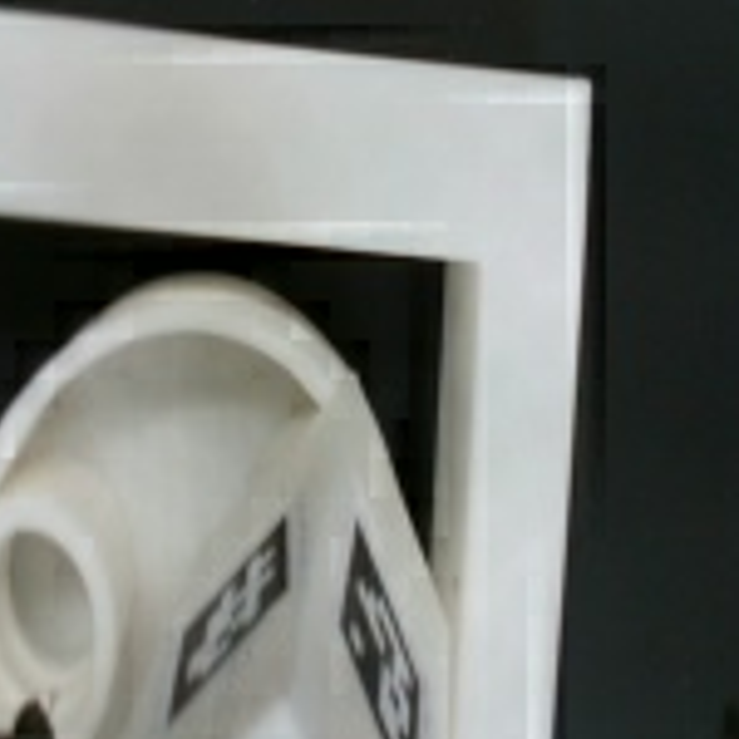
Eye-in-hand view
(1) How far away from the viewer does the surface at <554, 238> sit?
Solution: 15.0 cm, roughly.
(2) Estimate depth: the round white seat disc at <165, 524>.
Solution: About 16.7 cm from the camera.
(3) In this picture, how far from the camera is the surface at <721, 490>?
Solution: Around 19.2 cm.
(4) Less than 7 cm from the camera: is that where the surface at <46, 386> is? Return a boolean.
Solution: False
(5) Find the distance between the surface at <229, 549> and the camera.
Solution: The depth is 13.3 cm.
